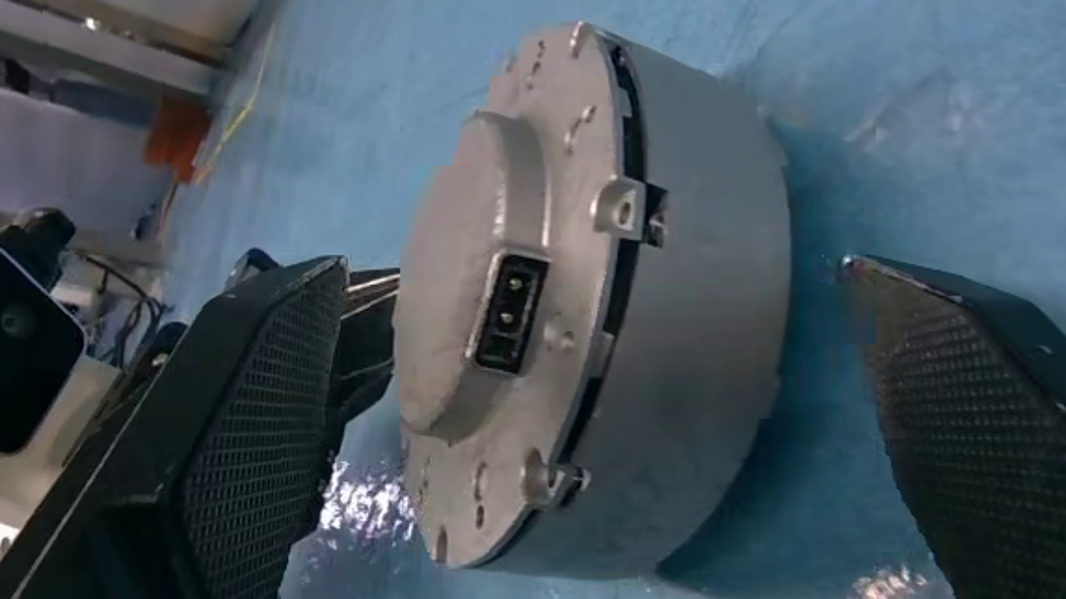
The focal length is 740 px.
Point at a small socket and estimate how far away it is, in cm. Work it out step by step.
Position in the image: (503, 304)
Edges: (494, 368), (524, 257)
Size in pixels = √((524 − 494)² + (368 − 257)²) = 115 px
Physical size ≈ 1.7 cm
Distance from the camera = focal length × physical size ÷ size in pixels = 740 × 1.7 ÷ 115 = 10.9 cm
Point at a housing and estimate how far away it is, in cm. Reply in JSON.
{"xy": [706, 309], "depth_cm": 9.9}
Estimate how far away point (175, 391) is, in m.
0.067
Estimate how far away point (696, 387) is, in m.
0.099
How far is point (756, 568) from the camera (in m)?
0.117
